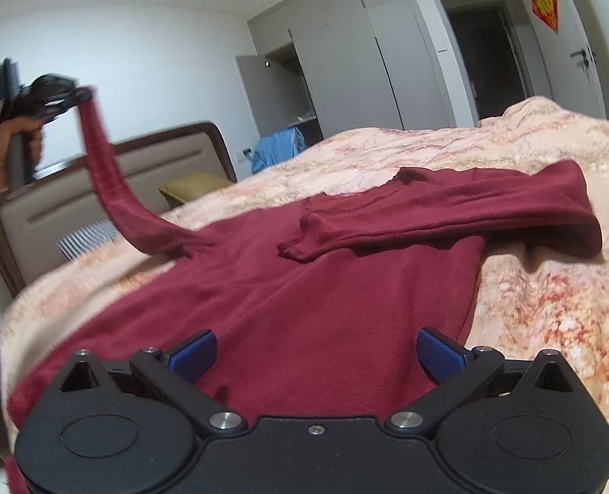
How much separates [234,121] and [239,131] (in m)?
0.111

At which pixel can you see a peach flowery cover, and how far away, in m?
(552, 286), 0.134 m

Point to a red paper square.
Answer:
(542, 0)

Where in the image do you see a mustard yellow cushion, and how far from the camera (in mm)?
[193,185], 1794 mm

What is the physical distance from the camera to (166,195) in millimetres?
1794

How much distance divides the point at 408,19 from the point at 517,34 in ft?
6.003

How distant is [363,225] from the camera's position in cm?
32.5

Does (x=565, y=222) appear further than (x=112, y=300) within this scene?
No

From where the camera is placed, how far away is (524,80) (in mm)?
2763

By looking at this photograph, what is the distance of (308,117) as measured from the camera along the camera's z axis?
10.562ft

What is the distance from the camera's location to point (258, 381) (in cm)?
14.3

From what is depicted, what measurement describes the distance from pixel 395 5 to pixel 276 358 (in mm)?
3079

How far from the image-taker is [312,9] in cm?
245.8

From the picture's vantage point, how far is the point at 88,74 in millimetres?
1518

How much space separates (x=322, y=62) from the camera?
2680 mm

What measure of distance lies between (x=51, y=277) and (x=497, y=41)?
15.614 ft

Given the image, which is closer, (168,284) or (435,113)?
(168,284)

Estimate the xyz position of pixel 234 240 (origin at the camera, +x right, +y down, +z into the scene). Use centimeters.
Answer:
(-9.9, -0.9, 43.4)

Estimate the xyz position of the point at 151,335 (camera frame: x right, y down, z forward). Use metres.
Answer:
(-0.125, 0.071, 0.224)

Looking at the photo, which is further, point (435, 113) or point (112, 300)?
point (435, 113)
